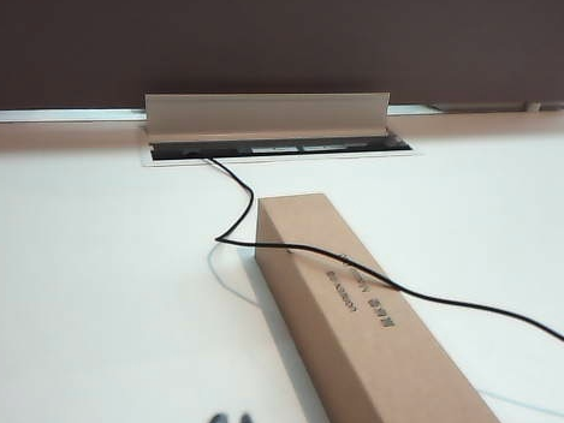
1. How far apart, point to point, are the box at pixel (372,347) and the spot at (451,308) in cm? A rough figure will do.
18 cm.
2. How far apart, point to point, are the spot at (152,250) and the spot at (432,232) in cm? A rough figure will do.
31 cm.
3. How far apart, point to point, are the spot at (123,346) and the spot at (137,167) in cm? A rough figure will do.
31 cm.
4. How far apart, point to point, are the spot at (250,284) and the spot at (302,63) in cm? A rough figure will do.
45 cm.
5. What's the z-distance of the box at pixel (372,347) from the camera in cm? A rough figure will do.
34 cm.
6. How far is the spot at (302,63) from me, looking through this camera in cm? A rough figure will do.
83 cm.
7. Relative to the camera, is the spot at (451,308) nearer than the spot at (137,167)?
Yes.
8. The spot at (152,250) closer than the spot at (123,346)?
No.
